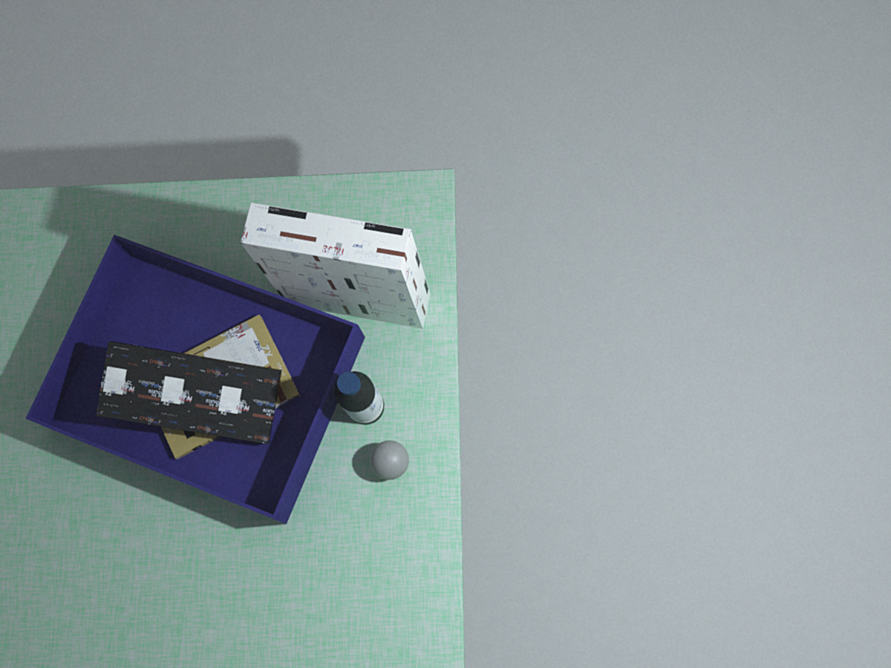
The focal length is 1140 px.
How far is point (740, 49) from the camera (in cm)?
251.0
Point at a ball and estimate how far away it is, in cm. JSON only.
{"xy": [389, 459], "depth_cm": 160.6}
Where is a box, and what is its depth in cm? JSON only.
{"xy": [188, 393], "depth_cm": 164.4}
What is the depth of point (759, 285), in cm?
237.3
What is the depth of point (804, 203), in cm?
241.0
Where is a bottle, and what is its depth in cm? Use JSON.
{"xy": [358, 397], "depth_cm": 154.7}
